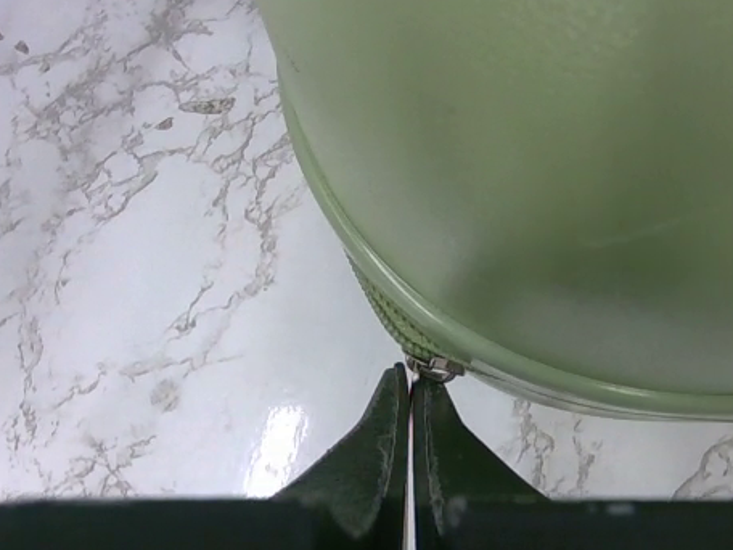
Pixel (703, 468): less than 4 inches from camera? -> No.
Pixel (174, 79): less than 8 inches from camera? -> No.
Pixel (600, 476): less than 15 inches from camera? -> Yes.
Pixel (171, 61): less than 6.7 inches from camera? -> No.
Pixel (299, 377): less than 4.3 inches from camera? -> No.
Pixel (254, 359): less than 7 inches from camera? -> No.
